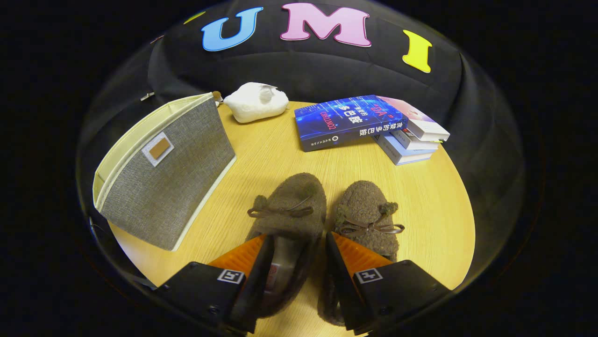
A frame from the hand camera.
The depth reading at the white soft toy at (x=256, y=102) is 36 centimetres.
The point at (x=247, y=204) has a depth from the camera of 25 centimetres.
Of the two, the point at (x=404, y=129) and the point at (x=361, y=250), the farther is the point at (x=404, y=129).
